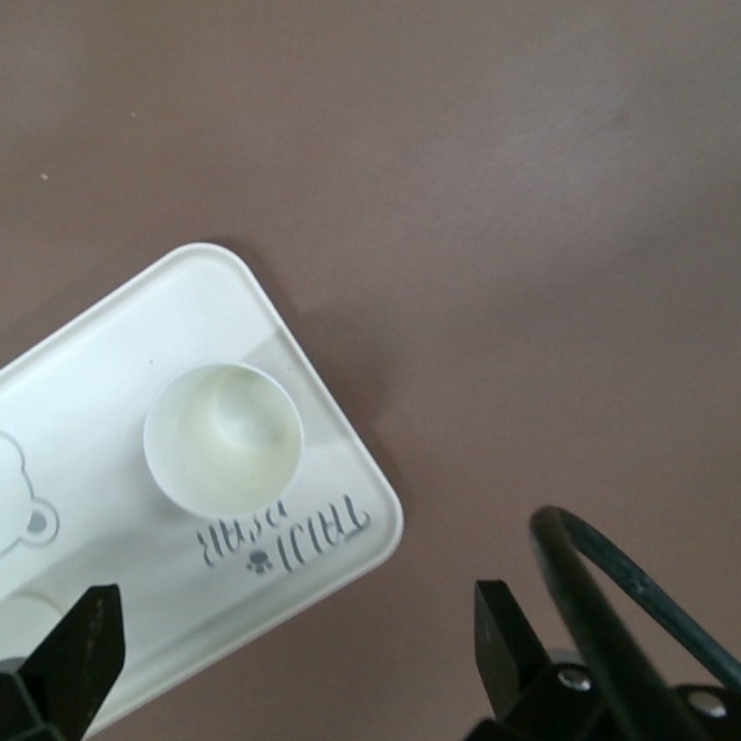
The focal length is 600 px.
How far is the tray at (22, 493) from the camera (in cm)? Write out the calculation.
Actual size ≈ 22.3 cm
Opposite edges: (15, 361), (220, 657)
Apparent size = √((220 − 15)² + (657 − 361)²) = 360 px
Distance from the camera = focal length × actual size ÷ apparent size = 600 × 22.3 ÷ 360 = 37.2 cm
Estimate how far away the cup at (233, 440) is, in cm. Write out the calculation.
Actual size ≈ 9.5 cm
Opposite edges: (144, 440), (303, 440)
Apparent size = 303 − 144 = 159 px
Distance from the camera = focal length × actual size ÷ apparent size = 600 × 9.5 ÷ 159 = 35.8 cm
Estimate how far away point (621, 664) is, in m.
0.089
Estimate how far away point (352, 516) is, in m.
0.364
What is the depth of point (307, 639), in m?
0.378
